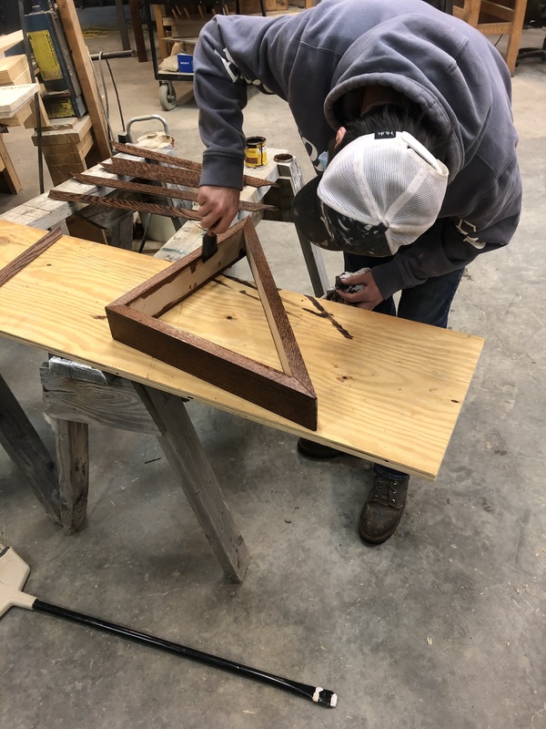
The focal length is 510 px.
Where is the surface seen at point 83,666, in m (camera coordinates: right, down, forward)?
(-0.54, 0.86, 1.45)

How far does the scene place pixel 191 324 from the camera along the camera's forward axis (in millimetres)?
1190

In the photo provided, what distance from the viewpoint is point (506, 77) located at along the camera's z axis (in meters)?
1.14

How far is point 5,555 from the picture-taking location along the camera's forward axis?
64.0 inches

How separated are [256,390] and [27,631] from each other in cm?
117

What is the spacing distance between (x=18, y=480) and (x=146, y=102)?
4.65 metres

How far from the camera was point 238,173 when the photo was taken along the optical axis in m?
1.35

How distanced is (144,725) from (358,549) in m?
0.80

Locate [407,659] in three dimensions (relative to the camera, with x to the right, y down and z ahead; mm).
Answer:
(383, 839, 1447)

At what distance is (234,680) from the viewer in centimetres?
142

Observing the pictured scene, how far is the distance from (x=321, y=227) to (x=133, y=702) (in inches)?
52.9

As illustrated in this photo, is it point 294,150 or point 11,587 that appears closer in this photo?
point 11,587

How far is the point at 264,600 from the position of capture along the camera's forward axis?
1.58 m

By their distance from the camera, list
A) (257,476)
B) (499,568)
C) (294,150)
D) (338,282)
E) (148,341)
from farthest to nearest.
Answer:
(294,150) → (257,476) → (499,568) → (338,282) → (148,341)

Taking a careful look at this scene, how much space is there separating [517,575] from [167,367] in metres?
1.30

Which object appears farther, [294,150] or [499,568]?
[294,150]

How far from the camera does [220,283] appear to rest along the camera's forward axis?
53.0 inches

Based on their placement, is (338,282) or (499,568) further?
(499,568)

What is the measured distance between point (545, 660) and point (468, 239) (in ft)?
3.90

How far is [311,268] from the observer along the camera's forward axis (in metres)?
2.35

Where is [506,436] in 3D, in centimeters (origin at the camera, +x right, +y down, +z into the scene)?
(93, 29, 203)

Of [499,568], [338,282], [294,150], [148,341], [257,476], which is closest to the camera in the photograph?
[148,341]

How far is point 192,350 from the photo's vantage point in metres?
1.03
